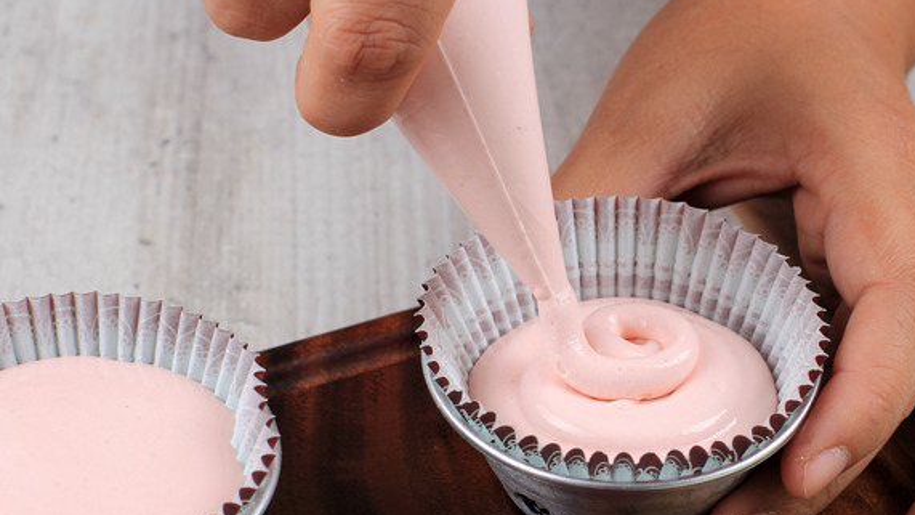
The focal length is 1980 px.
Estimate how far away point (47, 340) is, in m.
0.347
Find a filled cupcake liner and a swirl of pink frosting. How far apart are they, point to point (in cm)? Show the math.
Filled cupcake liner: pixel (635, 271), depth ≈ 38.6 cm
Swirl of pink frosting: pixel (632, 347), depth ≈ 36.0 cm
Offset in the image plane ≈ 1.4 cm
Depth offset = 38.6 - 36.0 = 2.6 cm
Distance = sqrt(offset in the image plane^2 + depth offset^2) = sqrt(1.4^2 + 2.6^2) = 3.0 cm
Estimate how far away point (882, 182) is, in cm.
38.9
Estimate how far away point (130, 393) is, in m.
0.339
